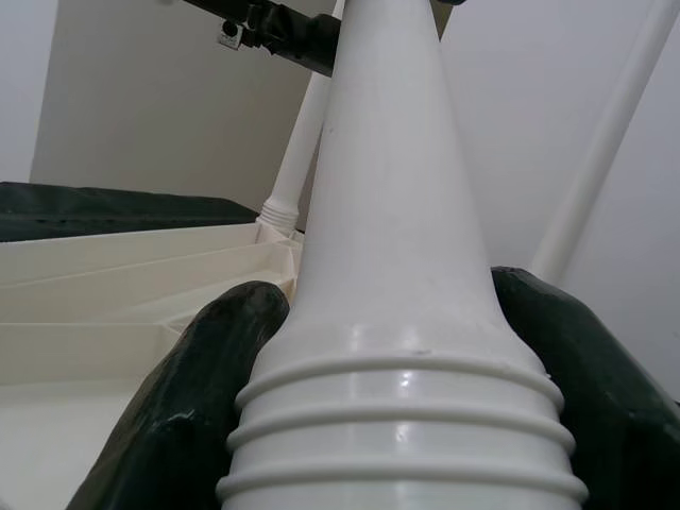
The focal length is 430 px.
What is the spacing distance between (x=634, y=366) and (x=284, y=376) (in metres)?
0.05

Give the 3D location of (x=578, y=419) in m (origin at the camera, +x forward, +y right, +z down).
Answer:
(0.063, 0.035, 0.025)

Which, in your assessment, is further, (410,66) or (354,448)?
(410,66)

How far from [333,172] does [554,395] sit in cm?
5.1

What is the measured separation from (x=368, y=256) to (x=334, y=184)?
1.8 cm

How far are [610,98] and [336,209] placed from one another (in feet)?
2.14

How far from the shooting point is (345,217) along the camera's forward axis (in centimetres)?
7.0

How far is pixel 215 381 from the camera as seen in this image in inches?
2.47

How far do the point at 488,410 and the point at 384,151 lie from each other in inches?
1.75

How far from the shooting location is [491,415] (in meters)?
0.06

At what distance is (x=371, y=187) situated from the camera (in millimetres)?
71

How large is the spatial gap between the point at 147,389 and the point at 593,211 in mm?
665

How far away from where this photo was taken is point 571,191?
60.9 cm

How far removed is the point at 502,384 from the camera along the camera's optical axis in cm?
6.2

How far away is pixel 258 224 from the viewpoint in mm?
640

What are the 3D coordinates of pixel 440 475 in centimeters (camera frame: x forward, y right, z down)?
(5.8, 1.3, 3.1)

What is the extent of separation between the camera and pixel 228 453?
2.45 inches

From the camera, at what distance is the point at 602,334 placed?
6.6cm

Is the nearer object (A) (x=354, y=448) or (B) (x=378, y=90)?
(A) (x=354, y=448)

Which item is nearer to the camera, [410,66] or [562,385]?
[562,385]

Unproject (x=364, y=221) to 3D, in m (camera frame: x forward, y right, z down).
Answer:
(0.068, 0.004, -0.004)
